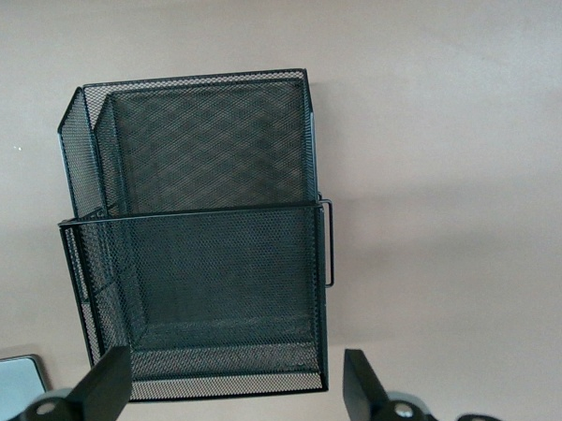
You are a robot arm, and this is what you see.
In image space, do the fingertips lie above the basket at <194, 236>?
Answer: no
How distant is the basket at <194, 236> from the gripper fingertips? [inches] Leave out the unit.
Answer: 13.5
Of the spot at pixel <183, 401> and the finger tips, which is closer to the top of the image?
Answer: the finger tips
